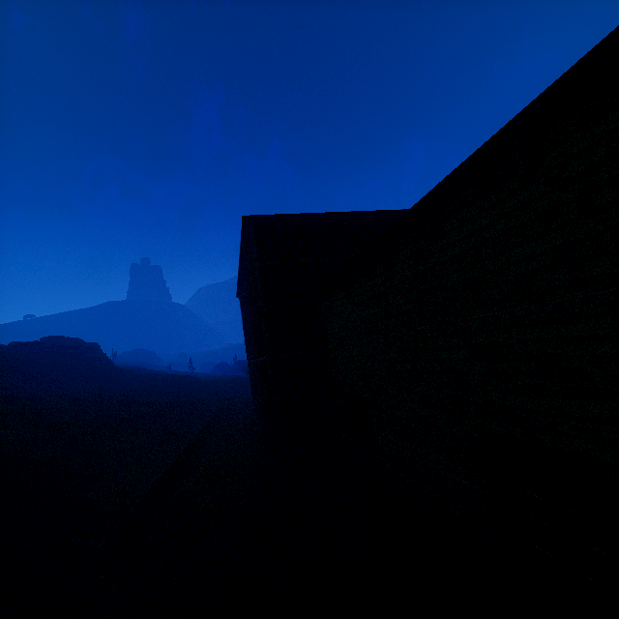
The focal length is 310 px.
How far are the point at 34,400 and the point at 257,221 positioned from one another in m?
27.1

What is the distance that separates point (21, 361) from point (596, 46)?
170ft

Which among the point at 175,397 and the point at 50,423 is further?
the point at 175,397

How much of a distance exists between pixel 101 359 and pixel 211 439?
141 ft

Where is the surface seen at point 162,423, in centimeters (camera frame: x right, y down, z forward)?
(-1224, 950, 2586)

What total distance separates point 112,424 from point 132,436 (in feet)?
6.97

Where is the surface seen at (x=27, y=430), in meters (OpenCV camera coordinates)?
(-15.09, 6.50, 16.56)

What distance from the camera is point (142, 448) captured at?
19.9m

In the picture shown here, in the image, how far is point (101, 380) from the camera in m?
43.6

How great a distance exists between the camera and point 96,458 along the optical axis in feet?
55.1

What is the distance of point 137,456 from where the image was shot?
18469mm

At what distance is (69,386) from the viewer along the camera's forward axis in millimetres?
38375

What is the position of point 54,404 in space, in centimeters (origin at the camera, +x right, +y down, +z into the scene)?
(-2091, 782, 2539)

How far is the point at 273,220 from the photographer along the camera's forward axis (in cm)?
1380

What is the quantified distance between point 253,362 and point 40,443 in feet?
37.9

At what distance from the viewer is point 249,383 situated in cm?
5438

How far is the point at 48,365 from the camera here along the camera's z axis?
1625 inches

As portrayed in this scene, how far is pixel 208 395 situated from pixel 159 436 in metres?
18.6

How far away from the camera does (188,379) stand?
5234 centimetres
